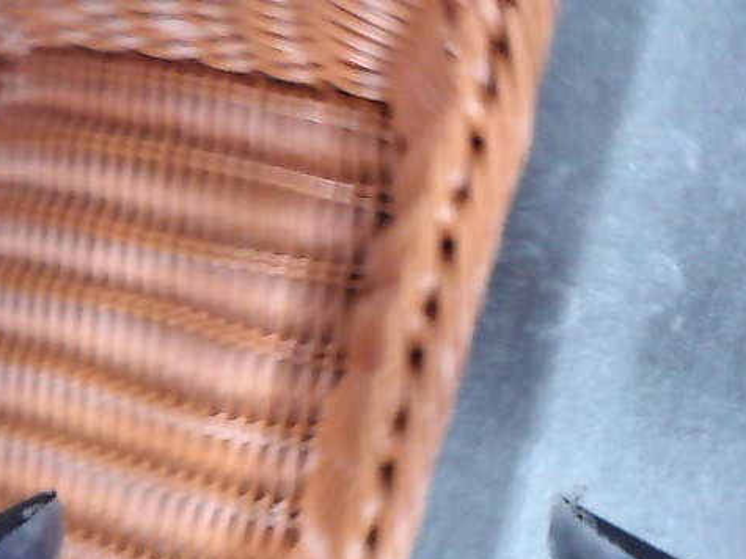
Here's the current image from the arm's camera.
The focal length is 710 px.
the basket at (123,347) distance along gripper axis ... 81 mm
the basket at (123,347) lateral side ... left
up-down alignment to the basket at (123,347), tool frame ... 5 mm up
